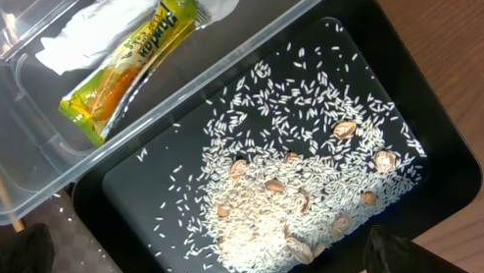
Between the black tray near [444, 193] and the snack wrapper near [93, 104], the end-of-arm tool is nearest to the snack wrapper.
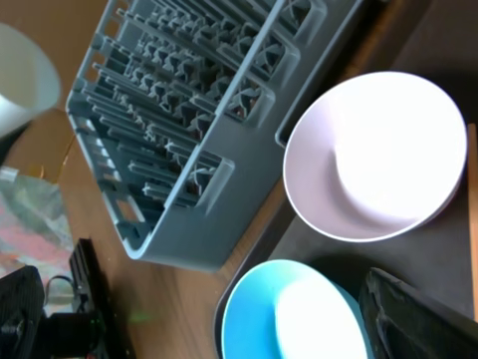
Between the white bowl near [375, 154] and the black tray near [449, 41], the end-of-arm tool is nearest to the white bowl.
